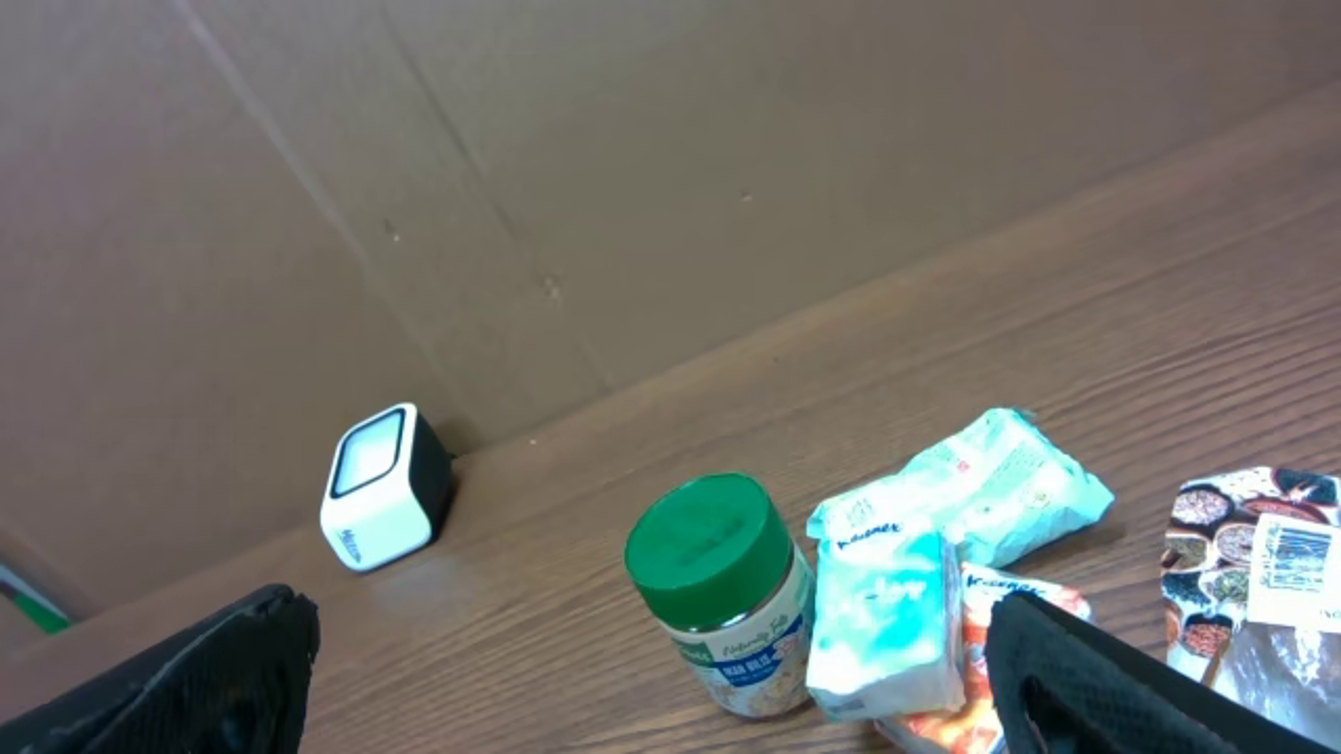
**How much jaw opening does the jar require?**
about 6.2 centimetres

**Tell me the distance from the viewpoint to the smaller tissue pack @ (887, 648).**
about 22.9 centimetres

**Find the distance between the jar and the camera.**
about 25.5 centimetres

